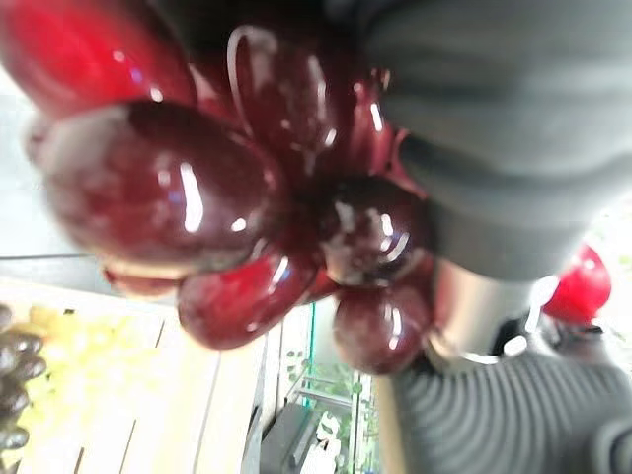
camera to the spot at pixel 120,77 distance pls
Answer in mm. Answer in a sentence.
Its depth is about 61 millimeters.
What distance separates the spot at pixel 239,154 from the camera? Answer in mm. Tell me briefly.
Roughly 64 millimeters from the viewpoint.
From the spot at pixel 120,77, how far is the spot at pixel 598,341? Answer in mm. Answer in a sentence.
I'd say 153 millimeters.
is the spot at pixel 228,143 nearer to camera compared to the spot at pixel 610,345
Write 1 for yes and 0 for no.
1
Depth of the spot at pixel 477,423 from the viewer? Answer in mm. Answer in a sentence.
Its depth is about 84 millimeters.
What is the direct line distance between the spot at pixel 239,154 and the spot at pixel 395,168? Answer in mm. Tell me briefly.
Roughly 41 millimeters in a straight line.
